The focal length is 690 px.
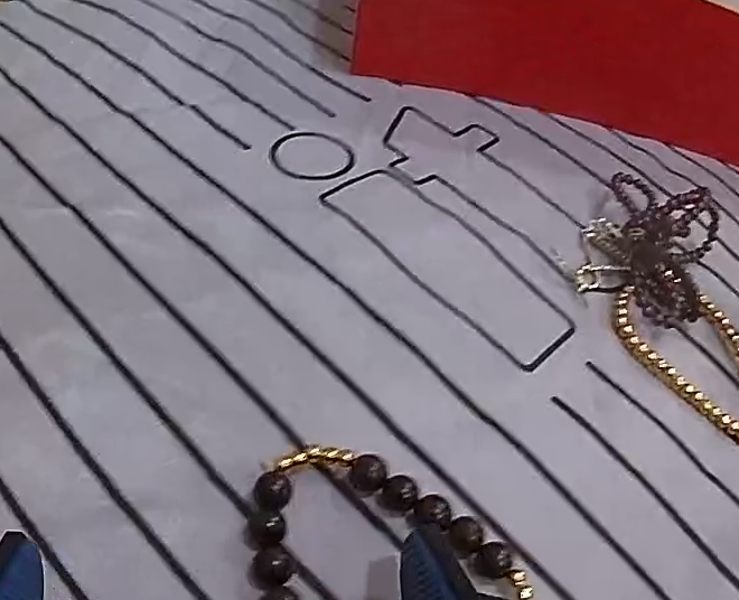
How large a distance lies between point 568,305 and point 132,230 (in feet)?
0.397

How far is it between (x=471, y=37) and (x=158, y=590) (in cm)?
20.6

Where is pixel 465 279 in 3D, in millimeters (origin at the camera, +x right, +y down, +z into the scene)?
(26, -6, 187)

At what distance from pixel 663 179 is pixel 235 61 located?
165 mm

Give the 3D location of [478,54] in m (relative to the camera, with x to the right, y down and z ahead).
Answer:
(0.043, -0.089, 0.241)

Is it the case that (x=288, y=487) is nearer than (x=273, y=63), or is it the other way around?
(x=288, y=487)

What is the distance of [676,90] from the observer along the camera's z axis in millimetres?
243

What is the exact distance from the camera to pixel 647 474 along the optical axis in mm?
158

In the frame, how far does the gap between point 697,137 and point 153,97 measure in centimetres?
21.2

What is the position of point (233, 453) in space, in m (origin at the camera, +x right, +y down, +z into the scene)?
(-0.028, 0.032, 0.140)

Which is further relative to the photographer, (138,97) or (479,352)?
(138,97)

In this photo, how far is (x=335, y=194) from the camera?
0.653 ft

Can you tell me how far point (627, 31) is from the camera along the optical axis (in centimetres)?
22.7

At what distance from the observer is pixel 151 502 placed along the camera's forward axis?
12.9 cm

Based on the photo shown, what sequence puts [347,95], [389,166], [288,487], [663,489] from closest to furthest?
[288,487]
[663,489]
[389,166]
[347,95]

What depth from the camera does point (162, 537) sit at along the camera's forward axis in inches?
4.92

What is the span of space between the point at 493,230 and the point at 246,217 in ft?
0.237

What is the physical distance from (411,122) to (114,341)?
131 mm

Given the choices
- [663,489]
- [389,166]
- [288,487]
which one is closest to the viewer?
[288,487]

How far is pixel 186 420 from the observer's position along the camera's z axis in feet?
0.468

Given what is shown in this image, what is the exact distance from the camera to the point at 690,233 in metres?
0.209

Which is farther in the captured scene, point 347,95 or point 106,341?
point 347,95

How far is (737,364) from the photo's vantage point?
0.623ft
